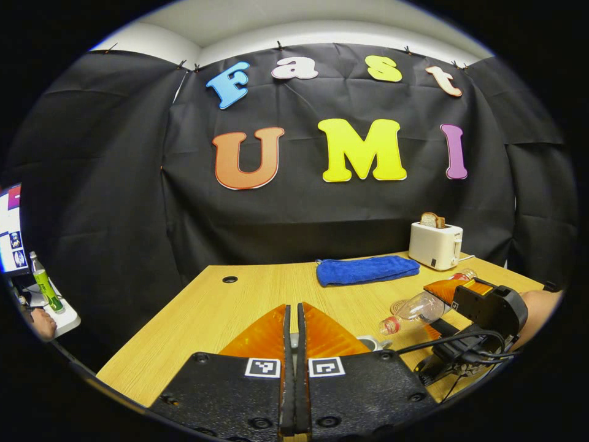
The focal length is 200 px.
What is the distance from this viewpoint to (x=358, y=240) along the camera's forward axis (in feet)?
2.386

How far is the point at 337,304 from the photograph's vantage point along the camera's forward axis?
1.426 feet

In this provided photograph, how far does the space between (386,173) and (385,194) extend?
0.092 m

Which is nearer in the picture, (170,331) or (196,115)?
(170,331)

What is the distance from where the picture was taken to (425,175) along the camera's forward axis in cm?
65.4

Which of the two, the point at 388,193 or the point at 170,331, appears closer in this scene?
the point at 170,331

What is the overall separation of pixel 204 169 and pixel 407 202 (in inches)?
32.79

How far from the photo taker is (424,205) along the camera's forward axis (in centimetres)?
67.8

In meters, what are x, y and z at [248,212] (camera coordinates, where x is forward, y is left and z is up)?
(0.721, 0.174, 0.038)

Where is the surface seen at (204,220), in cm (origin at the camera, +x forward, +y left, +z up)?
(74.3, 36.7, 0.3)

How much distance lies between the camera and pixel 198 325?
0.330 metres

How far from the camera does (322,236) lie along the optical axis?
2.379ft

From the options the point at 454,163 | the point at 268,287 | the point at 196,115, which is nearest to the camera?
the point at 268,287

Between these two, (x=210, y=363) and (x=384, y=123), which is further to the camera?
(x=384, y=123)

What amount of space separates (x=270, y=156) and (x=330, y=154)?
22.7cm

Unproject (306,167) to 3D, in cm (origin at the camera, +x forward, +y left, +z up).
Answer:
(70.8, -4.5, 22.8)

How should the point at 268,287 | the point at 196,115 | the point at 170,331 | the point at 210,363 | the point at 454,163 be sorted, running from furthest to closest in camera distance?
1. the point at 196,115
2. the point at 454,163
3. the point at 268,287
4. the point at 170,331
5. the point at 210,363

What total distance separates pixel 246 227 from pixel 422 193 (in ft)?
2.357

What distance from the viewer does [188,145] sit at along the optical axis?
0.716 m

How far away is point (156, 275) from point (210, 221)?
359 millimetres

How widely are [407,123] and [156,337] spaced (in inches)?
44.51

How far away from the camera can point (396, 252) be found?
0.741 m

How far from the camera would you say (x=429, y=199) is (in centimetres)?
67.1
